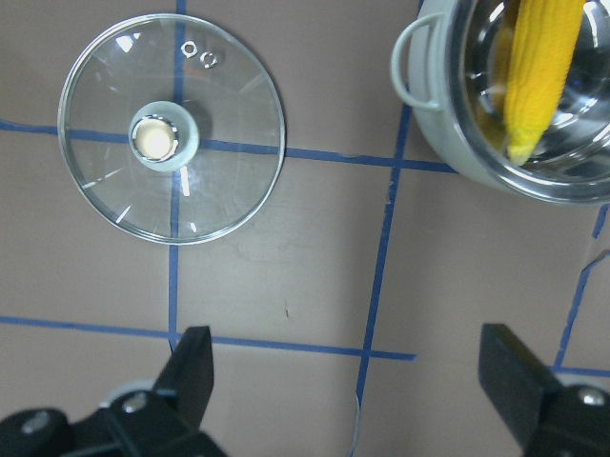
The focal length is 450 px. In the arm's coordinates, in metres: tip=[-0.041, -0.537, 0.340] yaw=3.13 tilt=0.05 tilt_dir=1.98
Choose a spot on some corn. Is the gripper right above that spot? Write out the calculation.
Corn: pixel (538, 76)
Going straight down, the gripper lands at: (323, 183)
Error right in the picture ≈ 0.179 m
Error up in the picture ≈ 0.103 m
Picture right, in the arm's axes = (cos(yaw), sin(yaw)) = (cos(3.13), sin(3.13)) = (-1.000, 0.012)
Picture up, in the arm's axes = (-sin(yaw), cos(yaw)) = (-0.012, -1.000)
Move = error right × picture right + error up × picture up = 0.179 × (-1.000, 0.012) + 0.103 × (-0.012, -1.000) = (-0.180, -0.101) m
Goal = tip + move = (-0.041, -0.537) + (-0.180, -0.101) = (-0.221, -0.638) m
Length of the move = √((-0.180)² + (-0.101)²) = 0.206 m
Lined up (within 0.02 m)? 0.206 ≥ 0.02, so no
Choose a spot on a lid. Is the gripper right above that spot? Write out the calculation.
Lid: pixel (220, 170)
Going straight down, the gripper lands at: (323, 183)
Error right in the picture ≈ -0.112 m
Error up in the picture ≈ 0.016 m
Picture right, in the arm's axes = (cos(yaw), sin(yaw)) = (cos(3.13), sin(3.13)) = (-1.000, 0.012)
Picture up, in the arm's axes = (-sin(yaw), cos(yaw)) = (-0.012, -1.000)
Move = error right × picture right + error up × picture up = -0.112 × (-1.000, 0.012) + 0.016 × (-0.012, -1.000) = (0.112, -0.017) m
Goal = tip + move = (-0.041, -0.537) + (0.112, -0.017) = (0.071, -0.554) m
Length of the move = √(0.112² + (-0.017)²) = 0.113 m
Lined up (within 0.02 m)? 0.113 ≥ 0.02, so no
